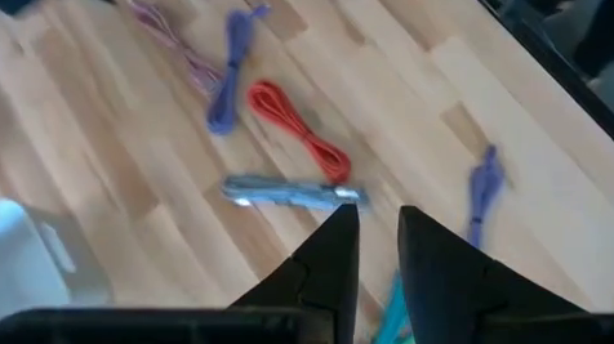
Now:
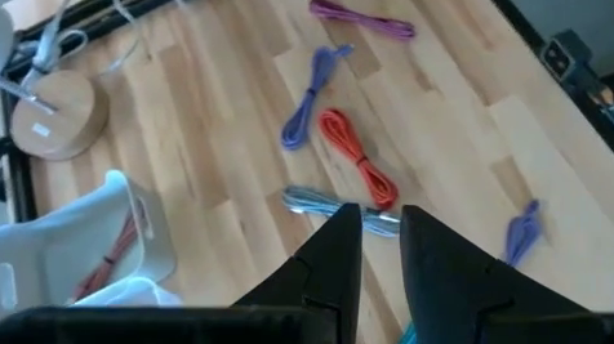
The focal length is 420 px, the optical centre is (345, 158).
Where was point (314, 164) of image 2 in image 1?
[251, 146]
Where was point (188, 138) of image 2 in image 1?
[94, 141]
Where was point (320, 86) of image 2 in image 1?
[241, 57]
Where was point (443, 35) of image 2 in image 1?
out of view
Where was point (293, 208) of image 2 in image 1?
[238, 200]
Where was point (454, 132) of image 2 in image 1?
[398, 85]
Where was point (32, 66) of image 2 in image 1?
out of view
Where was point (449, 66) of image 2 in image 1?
[381, 13]
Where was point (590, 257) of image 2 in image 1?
[552, 193]
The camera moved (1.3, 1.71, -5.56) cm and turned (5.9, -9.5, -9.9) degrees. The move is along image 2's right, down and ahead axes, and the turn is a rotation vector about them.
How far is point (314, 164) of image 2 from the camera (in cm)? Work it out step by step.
In image 1: (251, 146)
Lens distortion: small
With the camera's turn undone = (251, 146) rotated by (-5.9, 9.5, 9.9) degrees = (321, 179)
Parallax in y = 179 - 164 = 15 px
Pixels from centre = 179 - 158 = 21 px
Depth = (focal length · move down - pixels from centre · move ahead) / parallax = (420 · 1.71 - 21 · (-5.56)) / 15 = (718.2 - (-116.76)) / 15 = 834.96 / 15 = 55.7 cm
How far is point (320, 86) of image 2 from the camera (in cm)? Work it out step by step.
In image 1: (241, 57)
Lens distortion: small
With the camera's turn undone = (241, 57) rotated by (-5.9, 9.5, 9.9) degrees = (328, 94)
Parallax in x = 328 - 320 = 8 px, too small to triangulate
Depth ≈ 59.2 cm
